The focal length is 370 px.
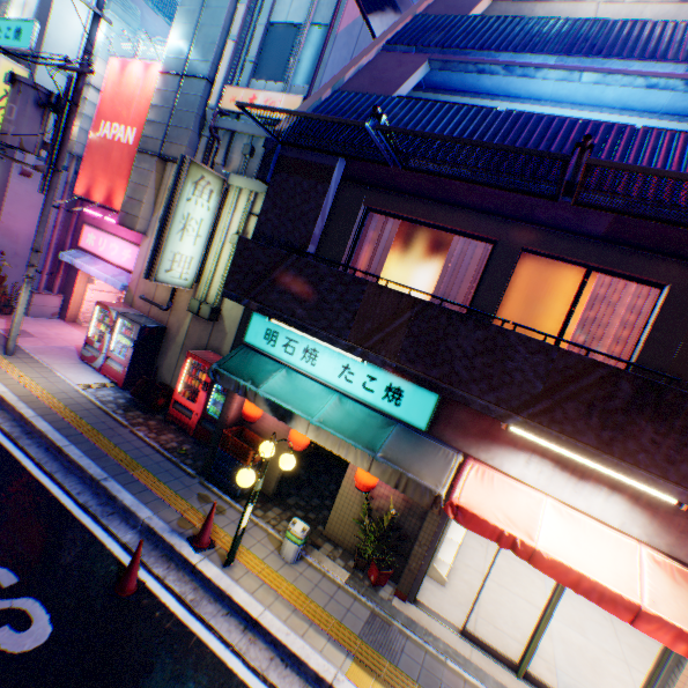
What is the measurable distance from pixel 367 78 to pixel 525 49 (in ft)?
10.3

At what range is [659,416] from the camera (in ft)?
14.2

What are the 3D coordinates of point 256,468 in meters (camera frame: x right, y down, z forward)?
(-2.00, 2.84, 8.56)

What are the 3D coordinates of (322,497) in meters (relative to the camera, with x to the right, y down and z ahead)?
(-0.55, 3.92, 9.55)

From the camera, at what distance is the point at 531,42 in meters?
7.20

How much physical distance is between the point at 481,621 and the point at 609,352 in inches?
226

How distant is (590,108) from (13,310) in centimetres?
1871

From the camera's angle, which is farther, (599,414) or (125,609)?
(125,609)

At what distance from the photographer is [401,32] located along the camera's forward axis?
8459mm

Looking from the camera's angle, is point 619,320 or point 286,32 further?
point 286,32

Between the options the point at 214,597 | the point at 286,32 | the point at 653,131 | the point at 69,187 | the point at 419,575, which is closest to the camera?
the point at 653,131

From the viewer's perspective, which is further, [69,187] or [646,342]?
[69,187]

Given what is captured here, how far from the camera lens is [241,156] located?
35.8 ft

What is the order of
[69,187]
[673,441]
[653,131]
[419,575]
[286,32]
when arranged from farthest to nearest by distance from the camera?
[69,187]
[286,32]
[419,575]
[653,131]
[673,441]

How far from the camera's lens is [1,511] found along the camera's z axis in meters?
6.28

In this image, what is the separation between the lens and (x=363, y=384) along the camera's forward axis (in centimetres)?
704

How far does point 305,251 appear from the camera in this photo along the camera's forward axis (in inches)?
257

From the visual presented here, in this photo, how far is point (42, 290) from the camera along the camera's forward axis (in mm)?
14536

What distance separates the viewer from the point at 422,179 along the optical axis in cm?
608

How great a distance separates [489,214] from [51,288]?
1670cm

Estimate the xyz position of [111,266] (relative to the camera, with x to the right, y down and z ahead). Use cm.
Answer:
(-857, -288, 1387)

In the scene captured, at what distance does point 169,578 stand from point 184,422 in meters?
4.76

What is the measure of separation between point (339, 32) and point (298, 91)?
5.89 ft
